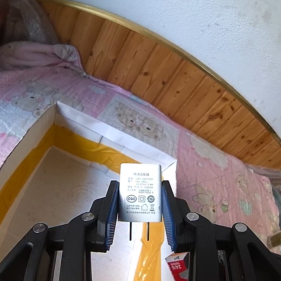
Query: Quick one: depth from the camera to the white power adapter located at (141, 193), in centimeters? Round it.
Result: 11 centimeters, roughly.
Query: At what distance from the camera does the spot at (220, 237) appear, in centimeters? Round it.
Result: 6 centimeters, roughly.
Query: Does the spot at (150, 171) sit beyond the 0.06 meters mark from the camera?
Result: Yes
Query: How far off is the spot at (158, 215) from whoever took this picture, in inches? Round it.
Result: Maybe 4 inches.
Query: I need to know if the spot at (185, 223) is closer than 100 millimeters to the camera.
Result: Yes
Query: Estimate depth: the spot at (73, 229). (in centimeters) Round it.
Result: Its depth is about 7 centimeters.
